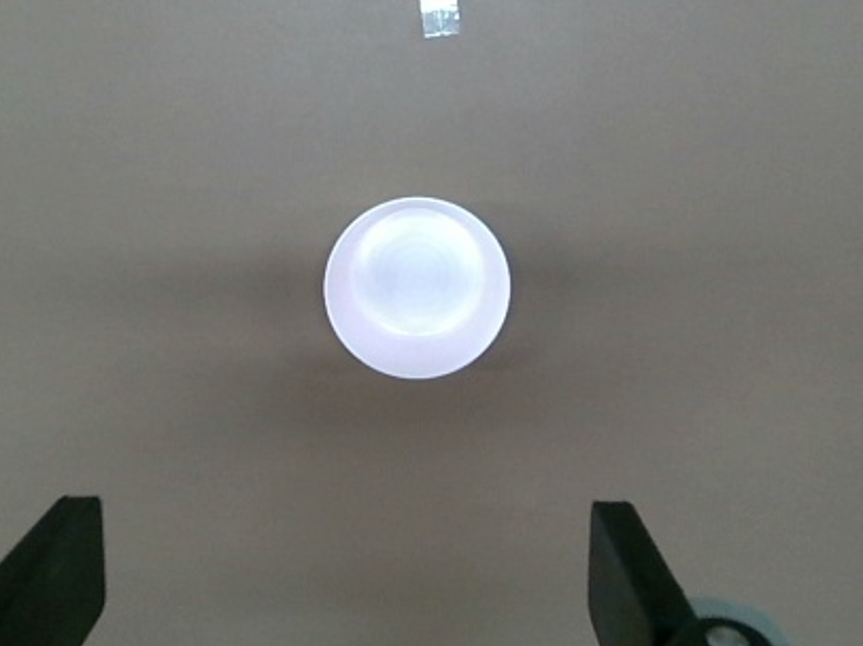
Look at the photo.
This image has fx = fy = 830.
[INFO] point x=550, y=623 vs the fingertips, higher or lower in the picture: lower
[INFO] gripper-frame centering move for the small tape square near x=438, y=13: 3.4 cm right, then 15.5 cm up
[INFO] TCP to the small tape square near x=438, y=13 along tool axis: 39.9 cm
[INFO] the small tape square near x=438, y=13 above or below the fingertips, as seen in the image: above
